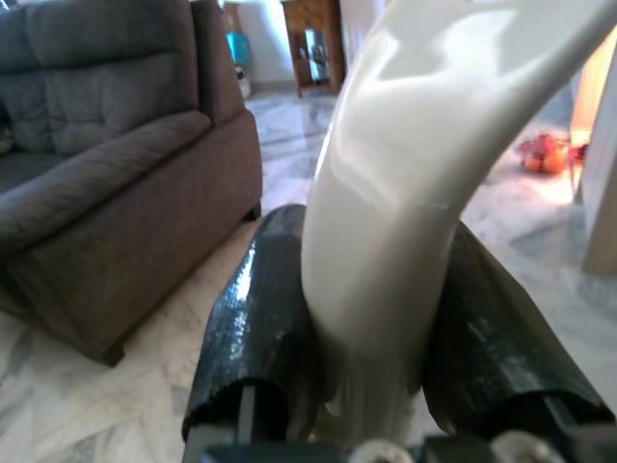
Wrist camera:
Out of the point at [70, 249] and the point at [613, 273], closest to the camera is the point at [70, 249].
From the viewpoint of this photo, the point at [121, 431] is nine hundred sixty-eight millimetres away.
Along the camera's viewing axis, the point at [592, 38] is seventy-two millimetres out.
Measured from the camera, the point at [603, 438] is eighty-eight millimetres away.
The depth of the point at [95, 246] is nine hundred fifty-seven millimetres.
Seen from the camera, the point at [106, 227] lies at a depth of nine hundred seventy-three millimetres.
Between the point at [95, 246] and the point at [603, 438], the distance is one thousand forty-nine millimetres.
